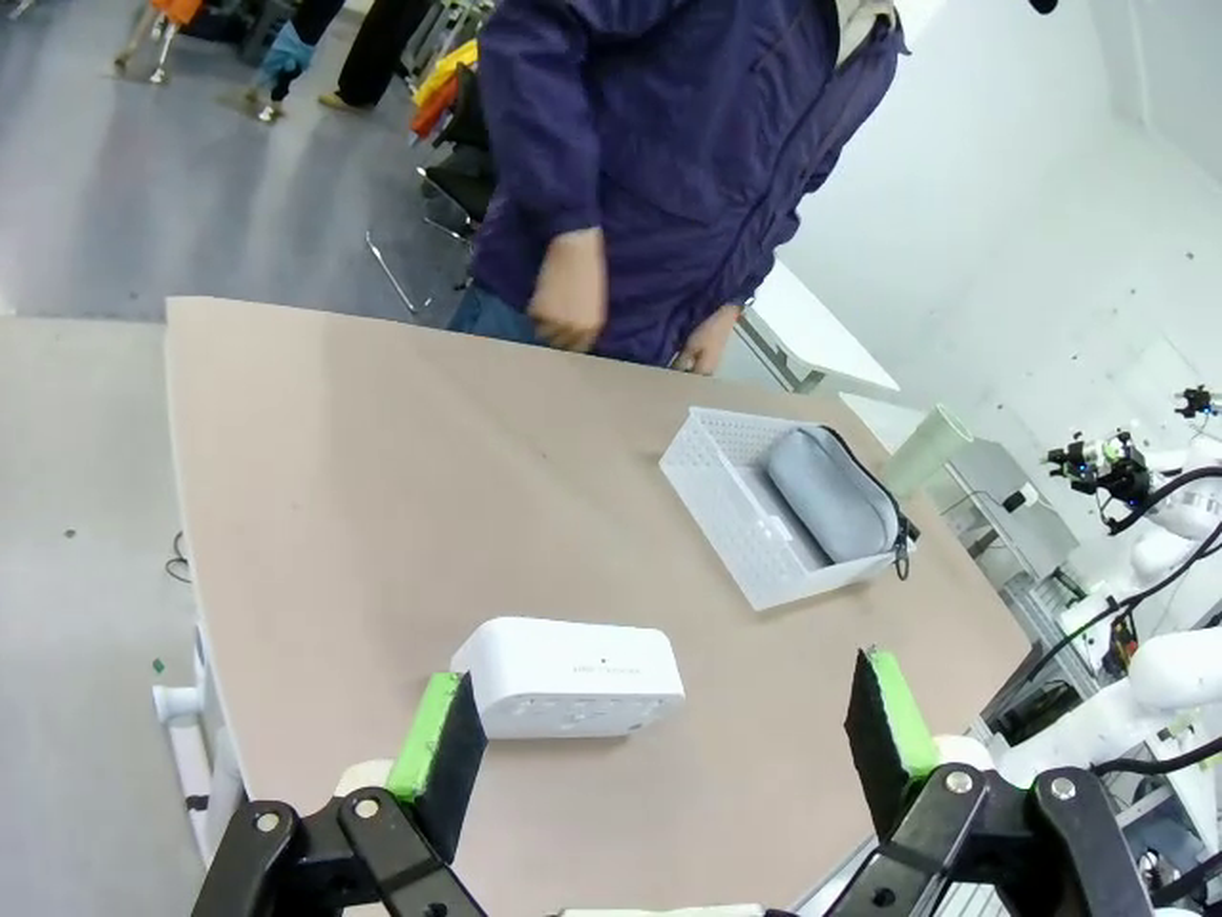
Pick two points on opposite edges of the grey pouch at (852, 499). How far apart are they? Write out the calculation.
Actual size ≈ 10.3 cm
Edges: (812, 536), (875, 480)
Apparent size = √((875 − 812)² + (536 − 480)²) = 84 px
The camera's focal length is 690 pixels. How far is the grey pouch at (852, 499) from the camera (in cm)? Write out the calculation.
Distance = focal length × actual size / apparent size = 690 × 10.3 / 84 = 84.6 cm
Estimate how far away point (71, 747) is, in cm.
83.0
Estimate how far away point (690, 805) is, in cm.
44.2
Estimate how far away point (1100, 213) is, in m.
2.495
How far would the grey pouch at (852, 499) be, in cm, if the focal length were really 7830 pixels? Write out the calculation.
Distance = focal length × actual size / apparent size = 7830 × 10.3 / 84 = 960.1 cm
